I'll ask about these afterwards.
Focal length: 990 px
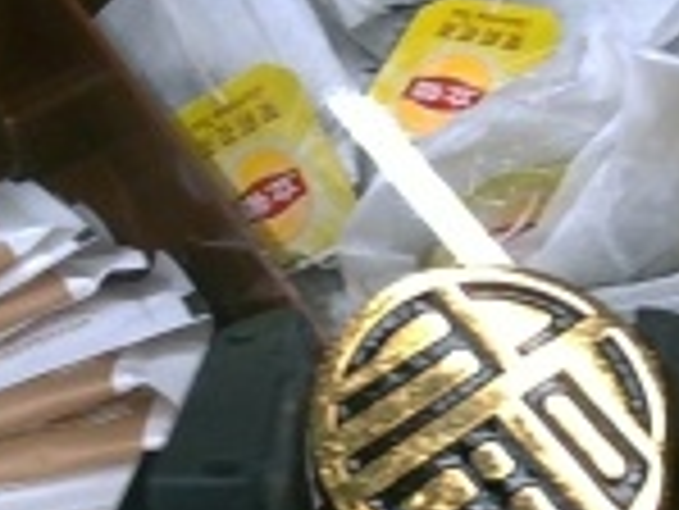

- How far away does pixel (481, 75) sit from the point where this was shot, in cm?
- Looks like 15.9 centimeters.
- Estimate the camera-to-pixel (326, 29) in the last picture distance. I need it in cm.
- I'd say 17.1 centimeters.
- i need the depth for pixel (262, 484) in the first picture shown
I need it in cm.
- Roughly 7.1 centimeters.
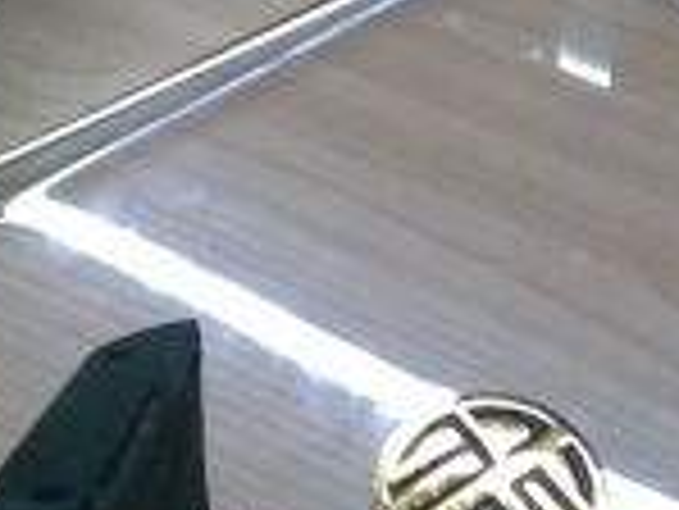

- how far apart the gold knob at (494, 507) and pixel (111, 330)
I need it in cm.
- Approximately 8.2 centimeters.
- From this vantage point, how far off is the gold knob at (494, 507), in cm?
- The camera is 15.1 centimeters from the gold knob at (494, 507).
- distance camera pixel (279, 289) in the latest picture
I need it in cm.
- Close to 19.4 centimeters.
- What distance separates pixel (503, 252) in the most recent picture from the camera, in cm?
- Close to 19.5 centimeters.
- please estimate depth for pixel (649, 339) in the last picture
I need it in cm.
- The camera is 18.1 centimeters from pixel (649, 339) in the last picture.
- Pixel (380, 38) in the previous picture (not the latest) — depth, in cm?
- Approximately 17.3 centimeters.
